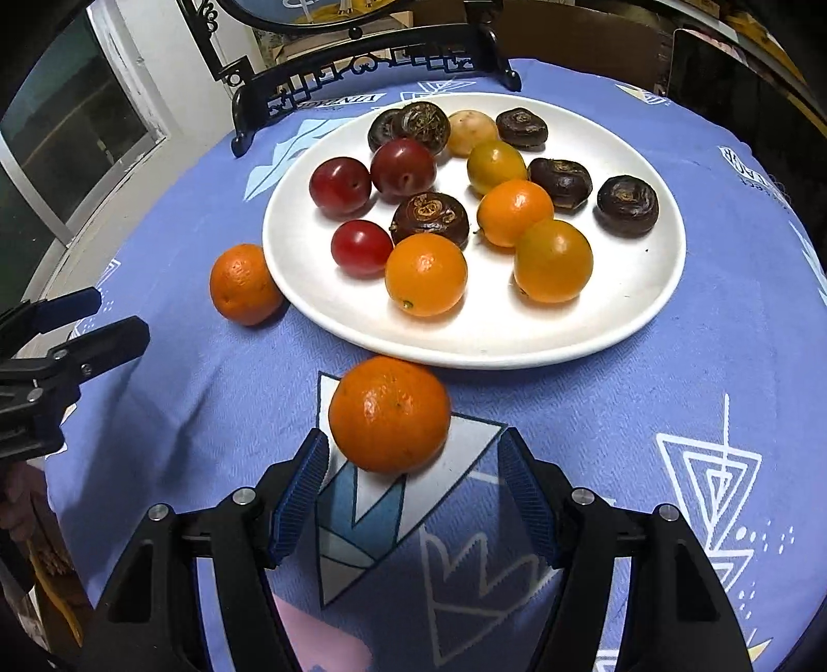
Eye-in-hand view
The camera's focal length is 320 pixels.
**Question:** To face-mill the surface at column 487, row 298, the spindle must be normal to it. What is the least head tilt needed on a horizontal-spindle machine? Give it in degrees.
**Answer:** 88°

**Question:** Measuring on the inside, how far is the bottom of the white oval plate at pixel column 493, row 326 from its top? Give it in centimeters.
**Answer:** 2.9 cm

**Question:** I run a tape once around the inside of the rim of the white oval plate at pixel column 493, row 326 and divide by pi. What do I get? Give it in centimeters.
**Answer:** 24.4 cm

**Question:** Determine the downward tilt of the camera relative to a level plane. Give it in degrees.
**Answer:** 60°

